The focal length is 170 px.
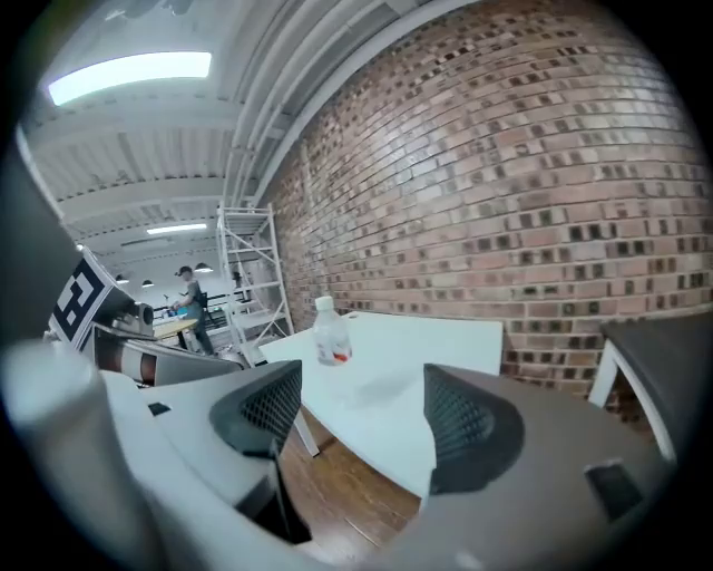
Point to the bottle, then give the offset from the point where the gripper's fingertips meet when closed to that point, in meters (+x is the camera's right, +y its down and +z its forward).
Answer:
(332, 334), offset (-0.038, 0.038, 0.179)

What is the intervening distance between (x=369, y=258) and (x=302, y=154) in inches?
46.43

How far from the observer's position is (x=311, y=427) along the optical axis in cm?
73.1

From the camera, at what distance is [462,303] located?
601 mm

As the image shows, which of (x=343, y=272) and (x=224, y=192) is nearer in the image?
(x=343, y=272)

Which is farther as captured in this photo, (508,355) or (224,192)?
(224,192)

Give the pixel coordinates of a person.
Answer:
(193, 291)

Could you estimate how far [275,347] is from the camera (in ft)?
2.138

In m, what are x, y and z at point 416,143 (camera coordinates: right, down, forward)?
(0.254, -0.612, 0.591)

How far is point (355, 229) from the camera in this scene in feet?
3.115

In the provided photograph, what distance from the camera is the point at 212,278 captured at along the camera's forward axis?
12.563 ft

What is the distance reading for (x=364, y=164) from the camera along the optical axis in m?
0.809

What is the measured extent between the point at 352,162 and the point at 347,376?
1.059 m

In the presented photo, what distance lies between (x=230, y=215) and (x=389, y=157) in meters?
1.798

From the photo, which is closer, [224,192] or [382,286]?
[382,286]

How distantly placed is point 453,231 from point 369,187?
50.0cm

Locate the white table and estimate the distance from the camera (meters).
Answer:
(412, 356), 0.452 meters

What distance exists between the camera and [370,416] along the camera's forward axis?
10.47 inches

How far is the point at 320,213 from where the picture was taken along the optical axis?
1.176 m

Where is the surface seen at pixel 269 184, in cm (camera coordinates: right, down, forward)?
(-120.5, -132.5, 192.4)
